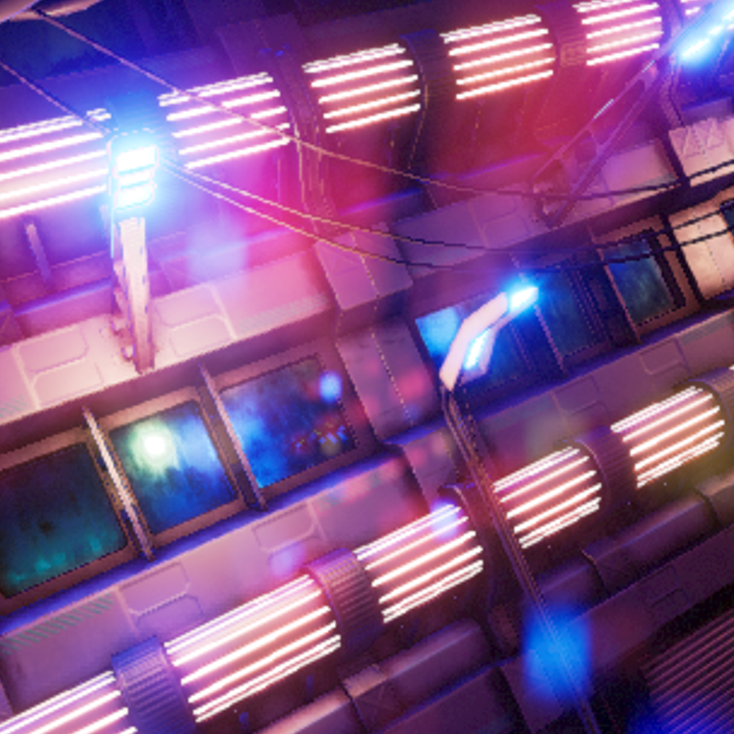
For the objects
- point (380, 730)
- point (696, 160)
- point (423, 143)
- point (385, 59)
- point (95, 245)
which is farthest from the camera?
point (696, 160)

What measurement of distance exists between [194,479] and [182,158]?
10.3 feet

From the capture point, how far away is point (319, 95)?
26.5ft

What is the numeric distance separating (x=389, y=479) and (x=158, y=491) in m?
2.35

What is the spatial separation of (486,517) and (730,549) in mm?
3531

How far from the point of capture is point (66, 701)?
19.6 feet

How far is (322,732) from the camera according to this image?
23.7 feet

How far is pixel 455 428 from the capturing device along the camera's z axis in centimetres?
710

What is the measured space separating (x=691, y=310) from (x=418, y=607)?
5.62 m

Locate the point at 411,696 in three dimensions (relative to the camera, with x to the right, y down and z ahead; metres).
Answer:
(0.46, 3.39, 7.57)

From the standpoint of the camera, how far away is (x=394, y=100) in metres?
8.42

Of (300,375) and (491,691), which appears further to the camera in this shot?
(300,375)

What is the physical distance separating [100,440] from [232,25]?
4505 mm

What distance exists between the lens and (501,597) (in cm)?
779

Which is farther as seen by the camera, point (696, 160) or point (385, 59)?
point (696, 160)

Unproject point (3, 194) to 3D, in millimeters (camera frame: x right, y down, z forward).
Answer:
(-3117, -1437, 6881)

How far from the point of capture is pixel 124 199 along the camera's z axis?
4.98m

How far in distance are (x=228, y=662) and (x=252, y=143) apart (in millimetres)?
4908

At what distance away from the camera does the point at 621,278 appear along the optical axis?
10267mm

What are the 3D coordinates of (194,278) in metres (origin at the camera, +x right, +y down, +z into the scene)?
(-1.73, -0.84, 7.92)

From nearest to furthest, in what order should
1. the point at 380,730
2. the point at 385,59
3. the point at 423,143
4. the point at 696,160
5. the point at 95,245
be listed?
the point at 380,730
the point at 95,245
the point at 385,59
the point at 423,143
the point at 696,160

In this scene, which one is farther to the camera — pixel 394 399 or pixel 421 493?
pixel 394 399

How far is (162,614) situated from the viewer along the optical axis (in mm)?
6804
